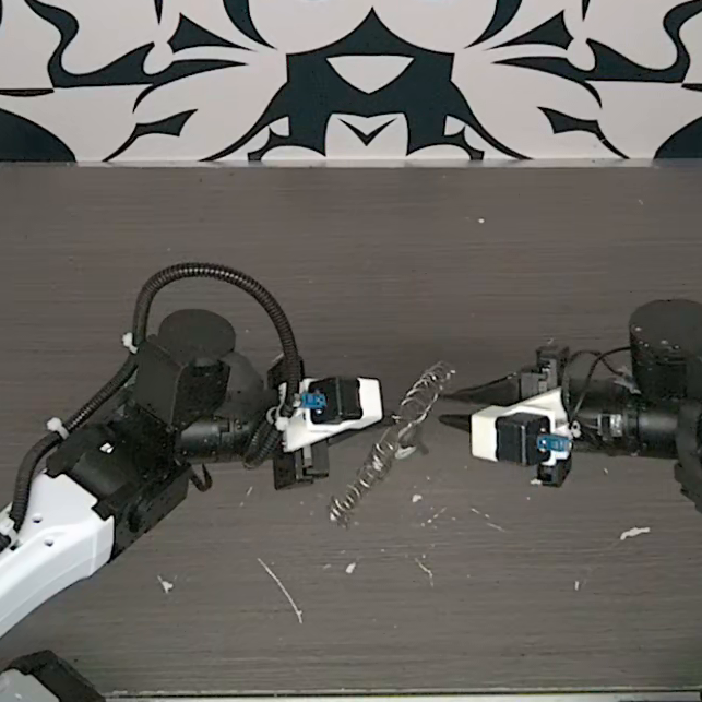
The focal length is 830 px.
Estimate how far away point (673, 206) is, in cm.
121.5
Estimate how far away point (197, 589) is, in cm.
85.3
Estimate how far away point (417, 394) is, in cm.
72.9
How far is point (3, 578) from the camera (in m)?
0.491
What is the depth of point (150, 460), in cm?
58.7
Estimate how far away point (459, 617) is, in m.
0.839
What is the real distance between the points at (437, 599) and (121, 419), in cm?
42.5
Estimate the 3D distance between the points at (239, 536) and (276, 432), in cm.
35.6
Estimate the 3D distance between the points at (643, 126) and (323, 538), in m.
0.768
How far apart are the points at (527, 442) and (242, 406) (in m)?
0.223
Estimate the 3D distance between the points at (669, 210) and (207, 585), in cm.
83.1
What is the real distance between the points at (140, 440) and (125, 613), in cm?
32.5
